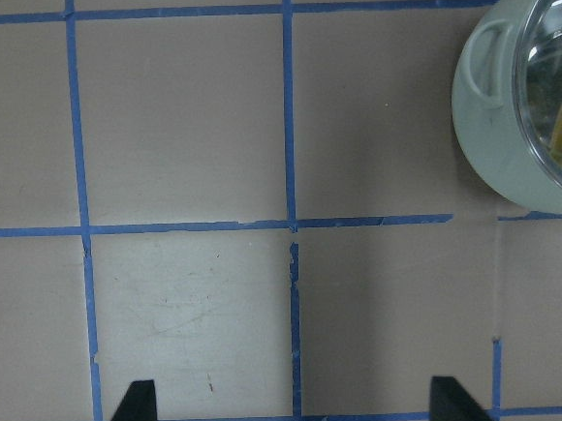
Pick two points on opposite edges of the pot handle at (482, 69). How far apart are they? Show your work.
Physical size ≈ 7.0 cm
Edges: (479, 100), (489, 21)
Size in the image = √((489 − 479)² + (100 − 21)²) = 80 px
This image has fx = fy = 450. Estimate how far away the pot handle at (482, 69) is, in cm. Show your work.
Depth = focal length × physical size / size in the image = 450 × 7.0 / 80 = 39.4 cm
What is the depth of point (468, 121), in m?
0.45
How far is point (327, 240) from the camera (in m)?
0.52
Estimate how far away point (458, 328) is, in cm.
53.4
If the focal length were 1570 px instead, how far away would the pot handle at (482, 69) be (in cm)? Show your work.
Depth = focal length × physical size / size in the image = 1570 × 7.0 / 80 = 137.4 cm
